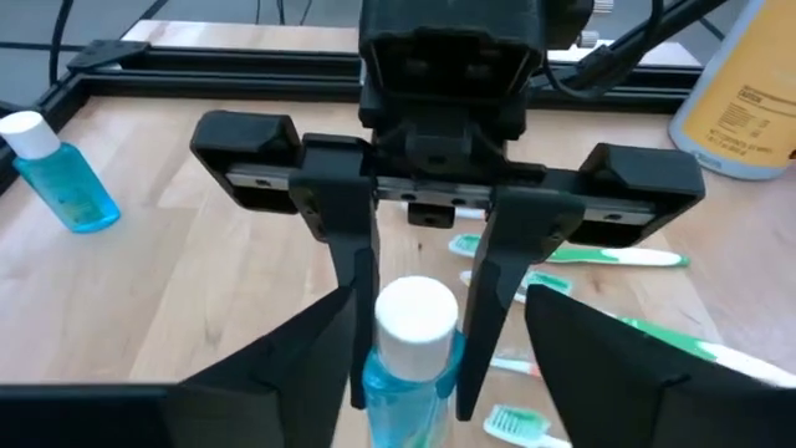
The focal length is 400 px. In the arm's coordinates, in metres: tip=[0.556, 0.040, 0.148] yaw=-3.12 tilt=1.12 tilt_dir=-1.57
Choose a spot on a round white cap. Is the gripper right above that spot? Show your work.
Round white cap: at (416, 303)
Going straight down, the gripper lands at: (438, 298)
Error right in the picture: about -0.006 m
Error up in the picture: about -0.002 m
Picture right, in the arm's axes = (cos(yaw), sin(yaw)) = (cos(-3.12), sin(-3.12)) = (-1.000, -0.022)
Picture up, in the arm's axes = (-sin(yaw), cos(yaw)) = (0.022, -1.000)
Move = error right * picture right + error up * picture up = -0.006 * (-1.000, -0.022) + (-0.002) * (0.022, -1.000) = (0.006, 0.002) m
Goal = tip + move = (0.556, 0.040) + (0.006, 0.002) = (0.562, 0.042) m
Length of the move = sqrt(0.006^2 + 0.002^2) = 0.006 m
Lined up (within 0.02 m)? 0.006 < 0.02, so yes
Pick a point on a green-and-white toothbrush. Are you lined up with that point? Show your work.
Green-and-white toothbrush: at (673, 259)
Going straight down, the gripper lands at: (438, 298)
Error right in the picture: about 0.199 m
Error up in the picture: about 0.130 m
Picture right, in the arm's axes = (cos(yaw), sin(yaw)) = (cos(-3.12), sin(-3.12)) = (-1.000, -0.022)
Picture up, in the arm's axes = (-sin(yaw), cos(yaw)) = (0.022, -1.000)
Move = error right * picture right + error up * picture up = 0.199 * (-1.000, -0.022) + 0.130 * (0.022, -1.000) = (-0.196, -0.134) m
Goal = tip + move = (0.556, 0.040) + (-0.196, -0.134) = (0.360, -0.094) m
Length of the move = sqrt((-0.196)^2 + (-0.134)^2) = 0.237 m
Lined up (within 0.02 m)? 0.237 >= 0.02, so no
